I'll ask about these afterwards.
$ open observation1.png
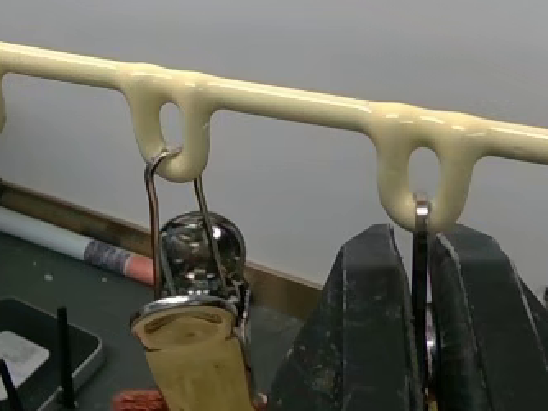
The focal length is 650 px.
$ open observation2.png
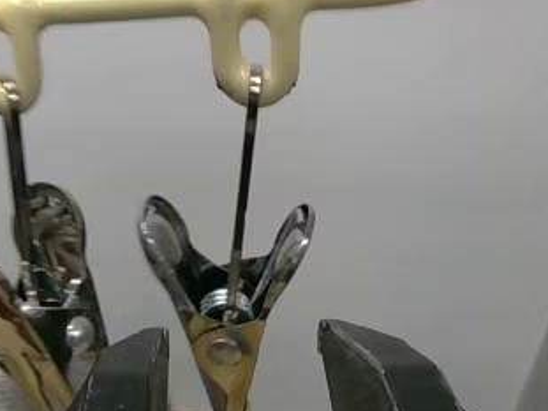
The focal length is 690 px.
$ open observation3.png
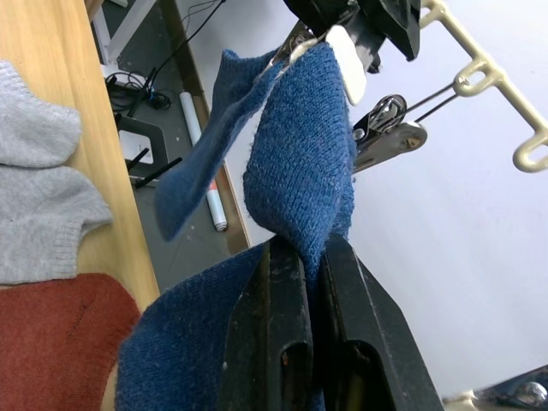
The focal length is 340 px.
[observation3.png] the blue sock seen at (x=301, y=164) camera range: 0.084 m
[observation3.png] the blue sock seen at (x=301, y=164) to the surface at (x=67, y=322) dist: 0.207 m
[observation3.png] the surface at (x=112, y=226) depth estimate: 0.262 m
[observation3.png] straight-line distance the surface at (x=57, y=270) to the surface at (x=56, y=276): 0.003 m
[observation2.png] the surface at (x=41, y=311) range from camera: 0.135 m
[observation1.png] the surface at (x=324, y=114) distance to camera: 0.102 m
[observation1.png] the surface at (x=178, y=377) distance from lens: 0.118 m
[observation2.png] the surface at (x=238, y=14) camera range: 0.157 m
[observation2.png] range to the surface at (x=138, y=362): 0.085 m
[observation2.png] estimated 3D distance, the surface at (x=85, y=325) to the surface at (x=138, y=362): 0.056 m
